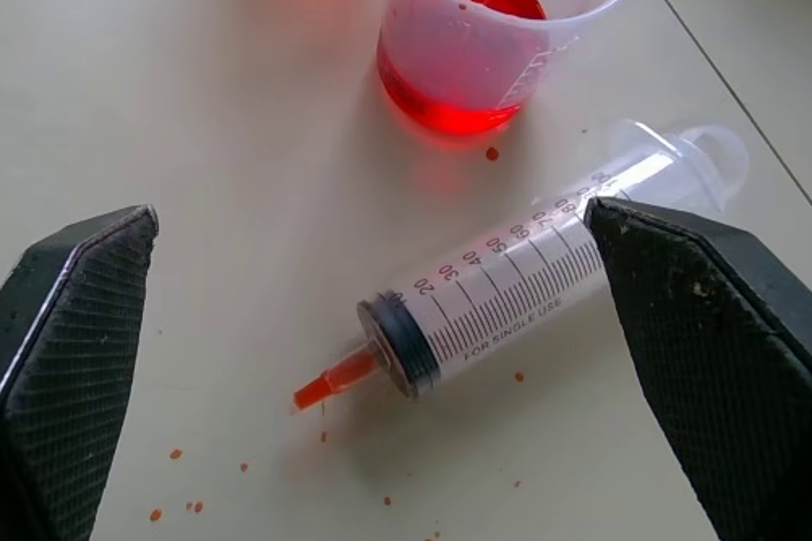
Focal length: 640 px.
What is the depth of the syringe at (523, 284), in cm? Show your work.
True size ≈ 3.5 cm
Edges: (489, 232), (546, 320)
Size in the image = √((546 − 489)² + (320 − 232)²) = 105 px
Depth = focal length × true size / size in the image = 640 × 3.5 / 105 = 21.3 cm
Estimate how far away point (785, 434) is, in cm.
6.0
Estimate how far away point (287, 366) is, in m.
0.23
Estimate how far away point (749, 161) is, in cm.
26.5
